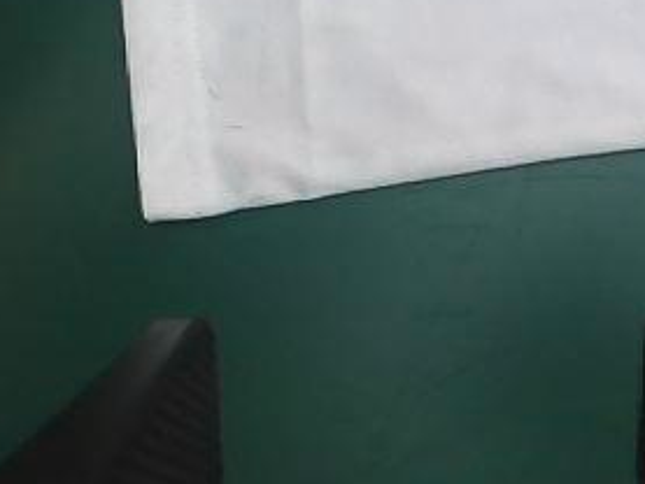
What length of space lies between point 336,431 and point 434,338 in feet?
0.124

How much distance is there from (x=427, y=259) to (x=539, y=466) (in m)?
0.063

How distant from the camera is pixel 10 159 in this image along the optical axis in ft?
1.167

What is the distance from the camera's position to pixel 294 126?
33.2 centimetres

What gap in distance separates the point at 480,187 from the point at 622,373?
6.3 centimetres

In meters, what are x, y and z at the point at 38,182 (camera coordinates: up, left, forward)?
(0.018, 0.085, 0.354)

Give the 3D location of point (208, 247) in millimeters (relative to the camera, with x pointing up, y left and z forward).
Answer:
(-1, 33, 341)

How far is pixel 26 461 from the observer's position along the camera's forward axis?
95 millimetres

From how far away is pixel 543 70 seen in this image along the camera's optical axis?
0.315 meters

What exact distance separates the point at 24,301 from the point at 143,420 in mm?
265

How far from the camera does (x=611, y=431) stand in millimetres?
314

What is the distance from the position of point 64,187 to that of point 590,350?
0.161m

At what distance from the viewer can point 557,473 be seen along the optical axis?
1.041 ft

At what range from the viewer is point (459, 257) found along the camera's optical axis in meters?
0.324

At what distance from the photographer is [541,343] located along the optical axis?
31.8 cm

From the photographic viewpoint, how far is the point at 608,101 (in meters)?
0.311

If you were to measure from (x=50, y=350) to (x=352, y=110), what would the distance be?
114 mm

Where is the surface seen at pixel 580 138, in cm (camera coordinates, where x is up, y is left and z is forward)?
(2.8, -7.2, 31.3)
